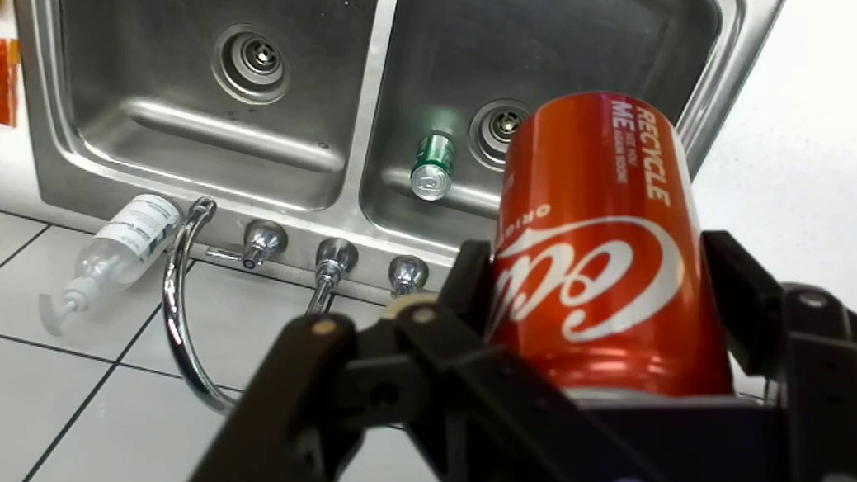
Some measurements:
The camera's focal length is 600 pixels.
Question: How much jaw opening does the can require, in metres? Digits only.
Answer: 0.051

